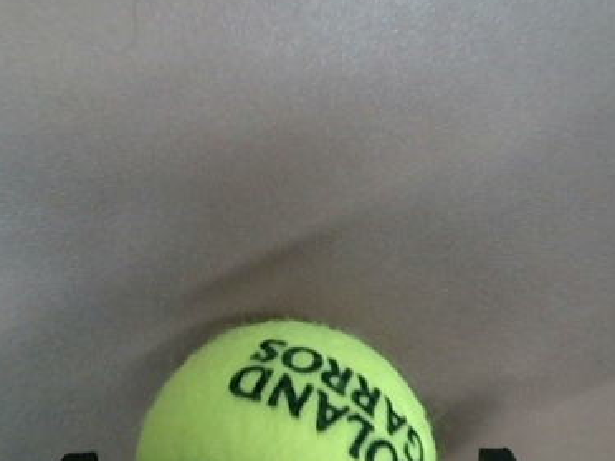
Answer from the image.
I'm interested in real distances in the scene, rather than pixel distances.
Input: How far are the spot at 417,124 and the spot at 245,185 from each other? No need to be exact. Tell me briefly.
Output: ~5 cm
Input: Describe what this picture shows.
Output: A yellow-green tennis ball with upside-down black lettering is partly in view at the bottom, against a plain greyish-brown surface with soft shadows.
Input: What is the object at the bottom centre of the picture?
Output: It is a tennis ball.
Input: Let me check the distance from the spot at 508,255 to the point at 331,80. No need to be exact. Tell me briefly.
Output: Close to 7 cm.
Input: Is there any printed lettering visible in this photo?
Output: Yes, there is printed lettering in view.
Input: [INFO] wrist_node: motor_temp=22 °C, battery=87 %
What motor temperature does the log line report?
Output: 22 °C
Input: Along the viewing direction, how far away is the point at 331,80? No need to be exact. Tell me briefly.
Output: 16 cm, roughly.
Input: Is the spot at 240,164 farther from the camera than the spot at 359,365, or is it the other way around? Answer in a sentence.
Output: The spot at 240,164 is the farther one.
